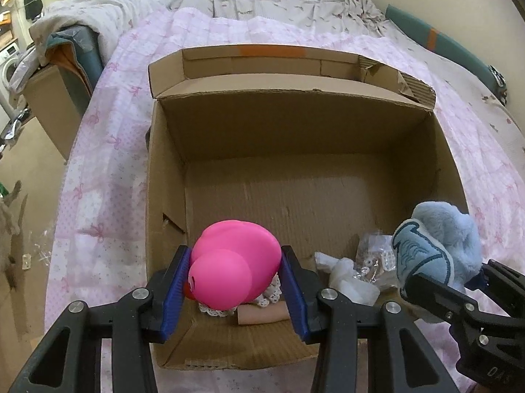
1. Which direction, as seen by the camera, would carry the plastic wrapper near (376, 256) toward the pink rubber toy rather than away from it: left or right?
Left
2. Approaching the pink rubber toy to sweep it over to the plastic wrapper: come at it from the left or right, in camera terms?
Left
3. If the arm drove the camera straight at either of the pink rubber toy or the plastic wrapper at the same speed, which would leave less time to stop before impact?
The pink rubber toy
